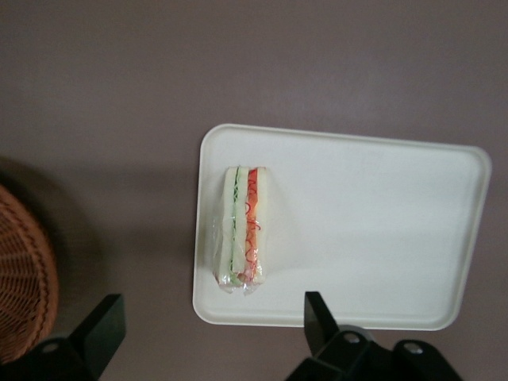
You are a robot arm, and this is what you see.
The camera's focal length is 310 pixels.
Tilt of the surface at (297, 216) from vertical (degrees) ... 90
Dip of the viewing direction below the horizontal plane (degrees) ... 79
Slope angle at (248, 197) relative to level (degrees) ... 50
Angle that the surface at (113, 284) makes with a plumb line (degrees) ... 90
